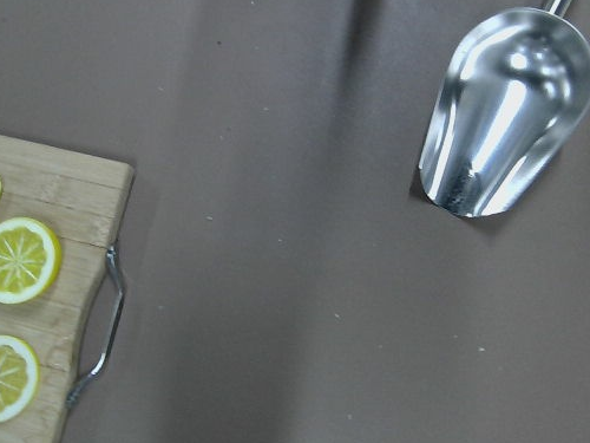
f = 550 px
Input: What's the z-distance of the spot at (452, 234) from the camera? Don't use digits.
Output: sixteen inches
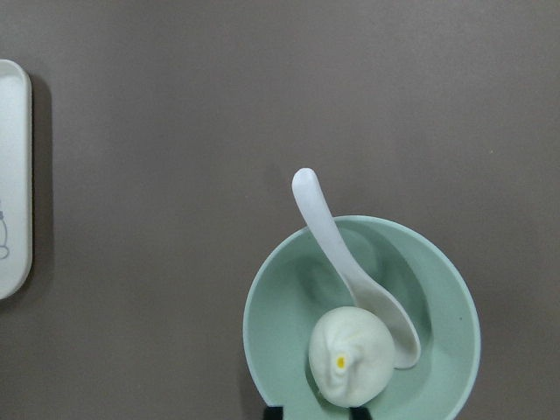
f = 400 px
Input: What's the z-distance of the spot at (86, 92) from the camera? Don't use digits.
Output: fourteen inches
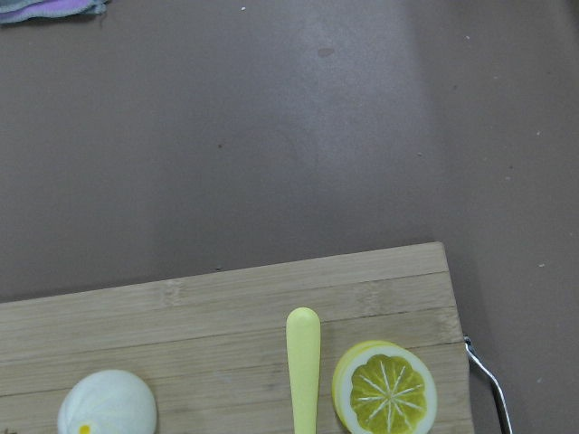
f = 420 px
Input: What's the z-distance of the spot at (114, 241) from the camera? Don't use digits.
Output: thirteen inches
